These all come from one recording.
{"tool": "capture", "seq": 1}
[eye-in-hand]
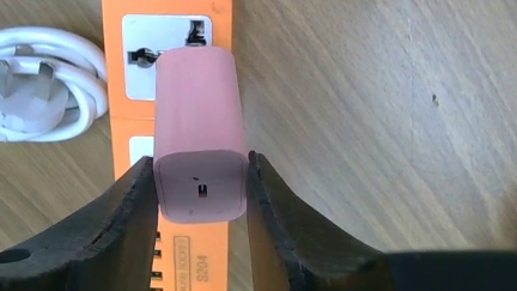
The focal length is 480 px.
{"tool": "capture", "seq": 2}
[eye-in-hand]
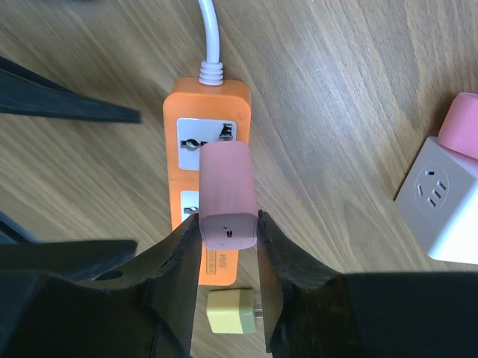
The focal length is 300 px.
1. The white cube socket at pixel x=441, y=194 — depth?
about 17.7 cm
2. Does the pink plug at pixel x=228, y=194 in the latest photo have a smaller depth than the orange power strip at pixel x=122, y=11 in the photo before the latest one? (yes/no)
yes
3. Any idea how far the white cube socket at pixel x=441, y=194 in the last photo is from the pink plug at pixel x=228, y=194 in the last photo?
about 13.4 cm
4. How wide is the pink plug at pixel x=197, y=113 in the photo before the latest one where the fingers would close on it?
about 2.6 cm
